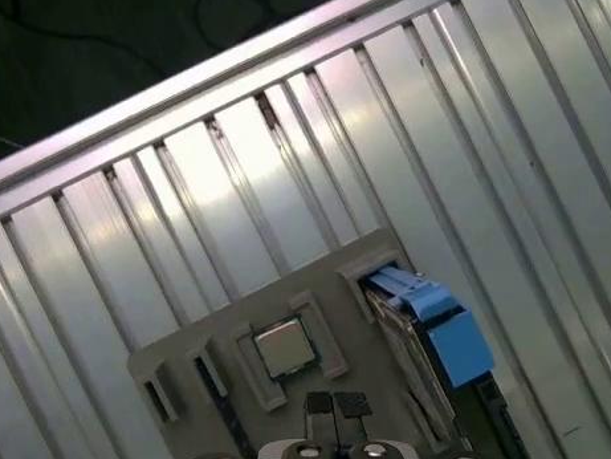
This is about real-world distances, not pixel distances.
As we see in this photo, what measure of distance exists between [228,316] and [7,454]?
18.5cm

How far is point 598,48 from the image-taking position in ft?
1.277

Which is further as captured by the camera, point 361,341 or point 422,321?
point 361,341

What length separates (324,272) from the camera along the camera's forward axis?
1.215 feet

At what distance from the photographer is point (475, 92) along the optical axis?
0.384m

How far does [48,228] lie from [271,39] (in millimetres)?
208

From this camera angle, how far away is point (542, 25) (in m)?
0.385

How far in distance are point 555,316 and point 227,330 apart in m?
0.239

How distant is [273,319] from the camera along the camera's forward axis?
36.5cm

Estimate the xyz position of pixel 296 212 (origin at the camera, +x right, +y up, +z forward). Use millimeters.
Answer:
(-7, 12, 377)

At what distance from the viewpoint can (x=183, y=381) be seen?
0.364 metres

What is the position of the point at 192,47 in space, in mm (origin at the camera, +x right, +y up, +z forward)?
(-256, 415, 1180)

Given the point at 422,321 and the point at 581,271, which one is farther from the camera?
the point at 581,271

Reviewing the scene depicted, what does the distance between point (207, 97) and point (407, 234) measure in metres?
0.174

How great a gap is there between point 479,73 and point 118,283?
0.301m

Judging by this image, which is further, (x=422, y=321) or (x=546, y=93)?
(x=546, y=93)

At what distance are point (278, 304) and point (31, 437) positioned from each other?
0.652 ft

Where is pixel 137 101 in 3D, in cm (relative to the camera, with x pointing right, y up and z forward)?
(-12.0, 9.1, 37.0)

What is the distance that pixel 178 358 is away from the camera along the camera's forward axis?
1.196 ft

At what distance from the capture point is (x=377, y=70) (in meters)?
0.380

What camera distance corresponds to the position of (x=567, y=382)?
0.388 meters
